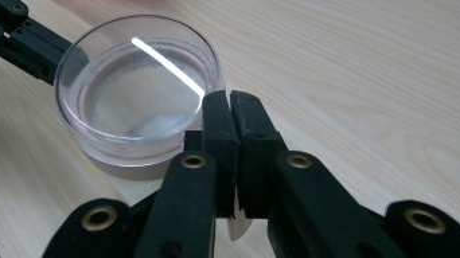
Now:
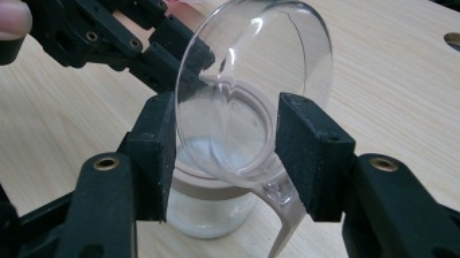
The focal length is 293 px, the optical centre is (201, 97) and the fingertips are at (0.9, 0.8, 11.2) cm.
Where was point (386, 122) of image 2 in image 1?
[379, 77]
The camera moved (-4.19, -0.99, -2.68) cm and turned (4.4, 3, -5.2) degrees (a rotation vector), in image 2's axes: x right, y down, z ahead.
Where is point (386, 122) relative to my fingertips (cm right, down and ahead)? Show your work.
Match in image 1: (379, 77)
Lens distortion: small
Without the rotation = (379, 77) rotated by (-4.4, -3, 5.2) degrees = (359, 115)
Parallax in x = 359 - 386 = -27 px
Pixels from centre = 359 - 201 = 158 px
Depth = (focal length * move right - pixels from centre * move ahead) / parallax = (293 * (-4.19) - 158 * (-2.68)) / (-27) = (-1227.67 - (-423.44)) / (-27) = -804.23 / (-27) = 29.8 cm
Right of the camera: about 19.0 cm
Down from the camera: about 2.6 cm
Offset = (right, down, depth) - fingertips = (19.0, 2.6, 29.8) - (0.9, 0.8, 11.2) = (18.1, 1.8, 18.6) cm
Would closing now pinch that exact spot? no
